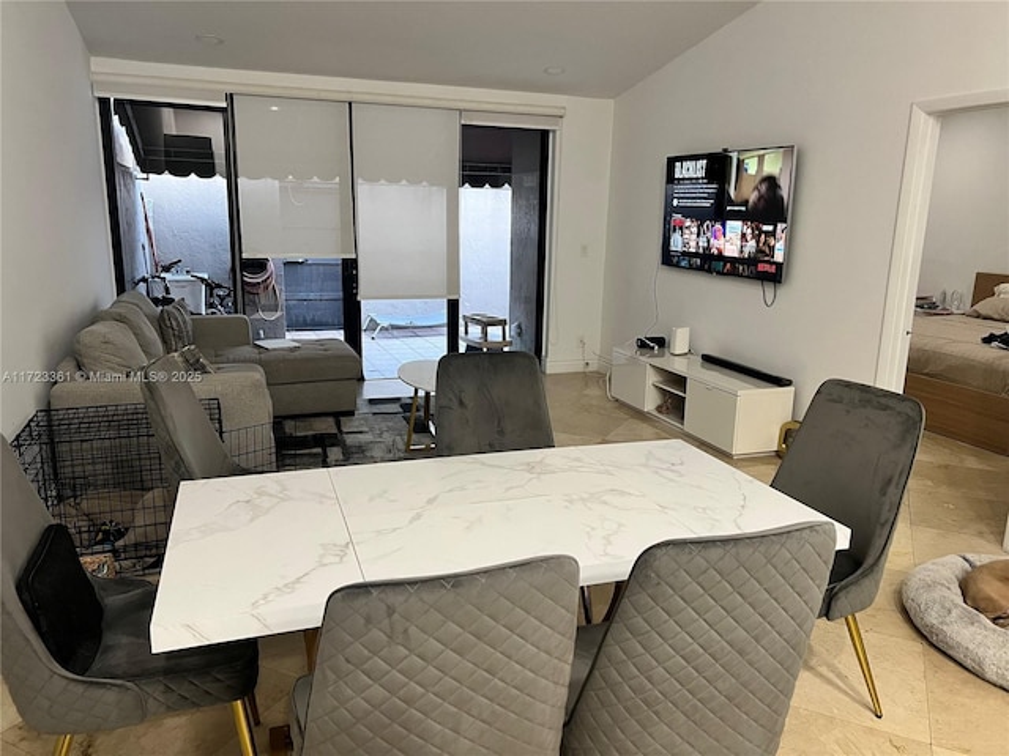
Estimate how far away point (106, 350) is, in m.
3.432
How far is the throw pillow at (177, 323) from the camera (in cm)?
473.8
